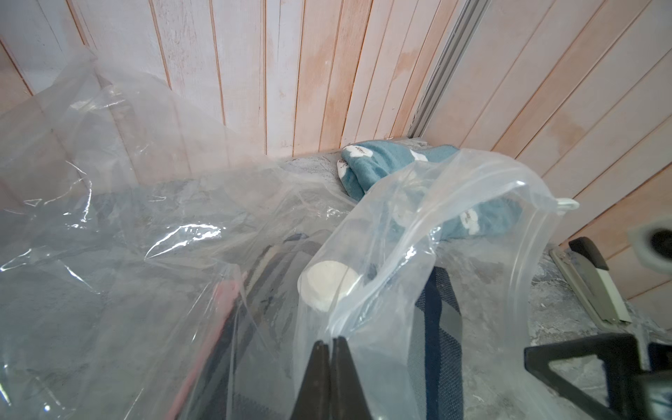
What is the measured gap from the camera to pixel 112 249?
0.29 metres

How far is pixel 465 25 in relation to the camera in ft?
1.75

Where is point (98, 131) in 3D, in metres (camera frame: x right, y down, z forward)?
(-0.313, -0.103, 0.315)

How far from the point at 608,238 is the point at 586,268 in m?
0.11

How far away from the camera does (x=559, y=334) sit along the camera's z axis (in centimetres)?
34.3

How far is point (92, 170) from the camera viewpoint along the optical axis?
1.094ft

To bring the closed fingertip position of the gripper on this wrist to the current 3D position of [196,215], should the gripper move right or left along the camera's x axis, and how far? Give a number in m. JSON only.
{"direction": "left", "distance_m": 0.201}

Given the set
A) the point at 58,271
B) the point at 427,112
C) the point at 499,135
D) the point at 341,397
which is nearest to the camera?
the point at 341,397

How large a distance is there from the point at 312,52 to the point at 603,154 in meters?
0.56

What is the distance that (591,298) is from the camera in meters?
0.39

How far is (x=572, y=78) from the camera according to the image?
0.44 m

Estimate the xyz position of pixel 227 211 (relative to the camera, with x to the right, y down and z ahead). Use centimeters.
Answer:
(-16.2, -0.2, 36.7)

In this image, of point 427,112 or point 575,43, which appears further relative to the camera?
point 427,112

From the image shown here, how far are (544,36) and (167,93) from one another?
676 mm

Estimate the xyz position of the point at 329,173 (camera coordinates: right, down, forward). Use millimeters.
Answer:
(-3, -76, 482)

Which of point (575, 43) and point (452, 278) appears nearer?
point (452, 278)

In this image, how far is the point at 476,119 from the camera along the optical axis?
1.904 ft

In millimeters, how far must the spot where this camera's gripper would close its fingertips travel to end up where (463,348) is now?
288

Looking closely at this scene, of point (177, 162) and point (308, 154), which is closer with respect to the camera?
point (177, 162)

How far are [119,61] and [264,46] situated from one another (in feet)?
0.61

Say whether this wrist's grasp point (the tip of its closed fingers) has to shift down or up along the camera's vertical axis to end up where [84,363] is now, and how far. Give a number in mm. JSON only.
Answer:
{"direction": "down", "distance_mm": 82}

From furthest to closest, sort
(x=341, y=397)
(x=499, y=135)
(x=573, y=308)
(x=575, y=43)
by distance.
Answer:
(x=499, y=135) > (x=575, y=43) > (x=573, y=308) > (x=341, y=397)

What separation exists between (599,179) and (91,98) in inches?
32.40

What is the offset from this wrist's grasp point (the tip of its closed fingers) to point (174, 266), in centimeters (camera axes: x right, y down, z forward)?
(-19.8, 1.2, 20.0)

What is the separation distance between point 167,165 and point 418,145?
57.9 cm

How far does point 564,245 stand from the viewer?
1.645 feet

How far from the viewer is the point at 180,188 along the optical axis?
378 millimetres
